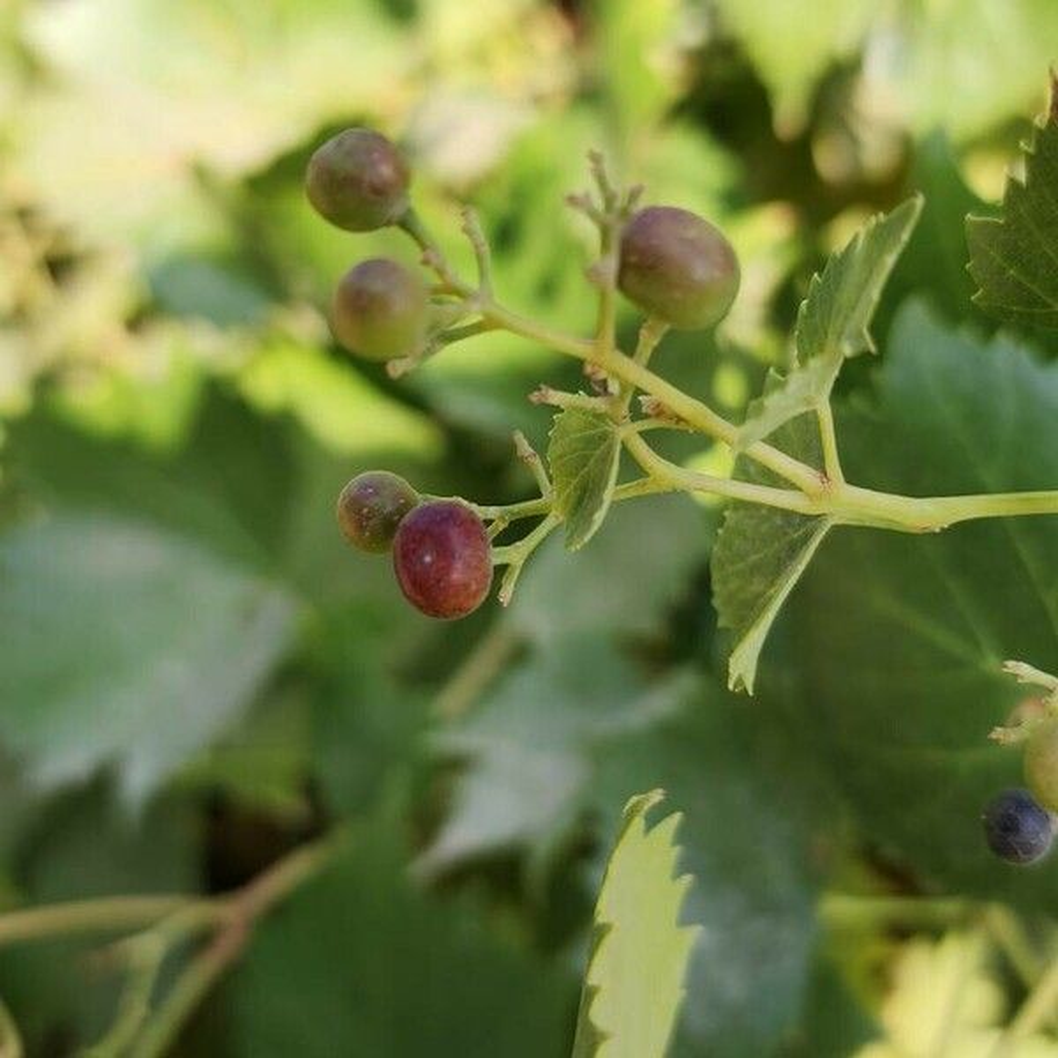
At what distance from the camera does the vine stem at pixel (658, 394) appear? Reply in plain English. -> In this image, the depth of the vine stem at pixel (658, 394) is roughly 231 millimeters.
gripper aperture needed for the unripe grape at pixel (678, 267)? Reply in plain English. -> The breadth of the unripe grape at pixel (678, 267) is about 13 millimeters.
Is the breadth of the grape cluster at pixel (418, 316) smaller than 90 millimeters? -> yes
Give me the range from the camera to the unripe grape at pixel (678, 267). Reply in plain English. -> The distance from the camera to the unripe grape at pixel (678, 267) comes out to 222 millimeters.
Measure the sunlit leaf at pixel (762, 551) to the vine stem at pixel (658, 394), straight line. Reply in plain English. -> Measured point to point, the sunlit leaf at pixel (762, 551) and the vine stem at pixel (658, 394) are 27 millimeters apart.
